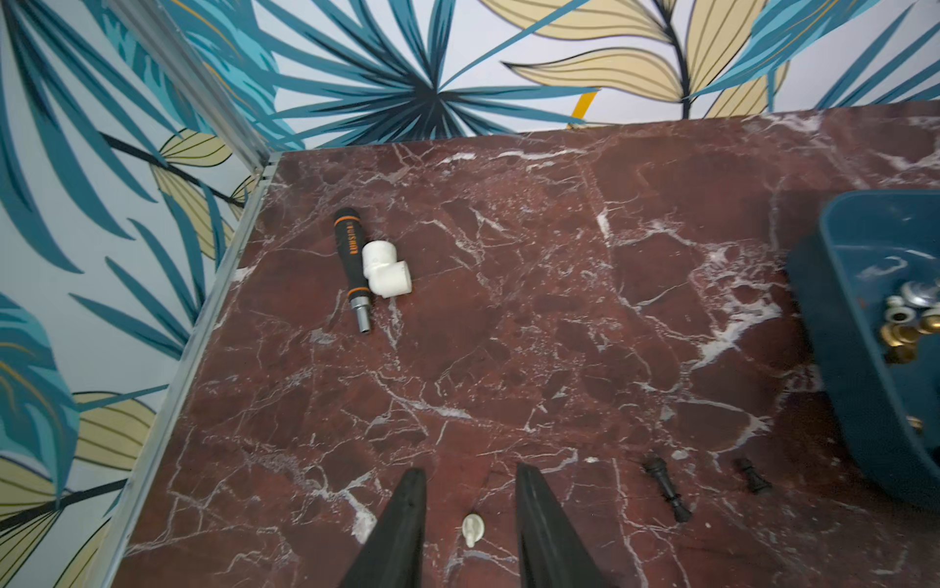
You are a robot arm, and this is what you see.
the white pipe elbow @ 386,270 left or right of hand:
left
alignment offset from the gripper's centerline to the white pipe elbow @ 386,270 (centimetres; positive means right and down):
[-8.9, 5.4]
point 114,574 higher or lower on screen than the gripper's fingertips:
lower
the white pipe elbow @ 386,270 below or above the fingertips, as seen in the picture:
above
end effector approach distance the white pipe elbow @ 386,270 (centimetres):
26.7
